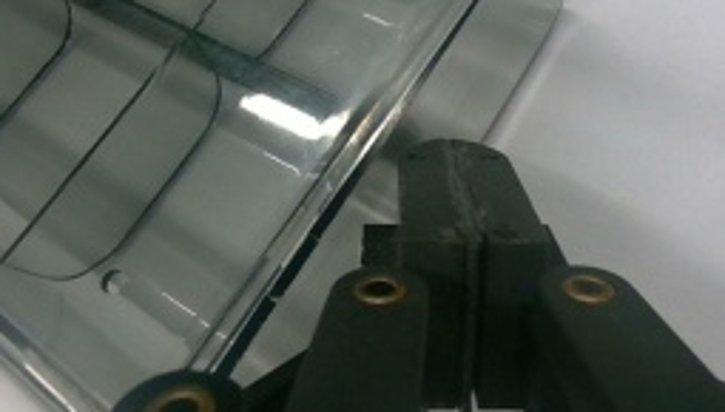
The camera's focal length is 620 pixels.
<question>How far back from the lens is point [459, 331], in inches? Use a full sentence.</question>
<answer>Relative to the camera, point [459, 331] sits at a depth of 3.2 in.</answer>
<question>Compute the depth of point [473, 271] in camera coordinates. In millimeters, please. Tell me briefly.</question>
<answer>The camera sees point [473, 271] at a depth of 78 mm.</answer>
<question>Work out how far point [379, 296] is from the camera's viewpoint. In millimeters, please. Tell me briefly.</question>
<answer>From the lens, point [379, 296] is about 72 mm away.</answer>
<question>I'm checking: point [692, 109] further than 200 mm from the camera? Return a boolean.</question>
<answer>False</answer>
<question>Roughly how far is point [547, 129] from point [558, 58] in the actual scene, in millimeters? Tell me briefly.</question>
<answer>Straight-line distance, point [547, 129] to point [558, 58]: 18 mm.</answer>
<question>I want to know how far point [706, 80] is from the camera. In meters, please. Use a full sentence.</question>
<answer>From where the picture was taken, point [706, 80] is about 0.127 m away.</answer>
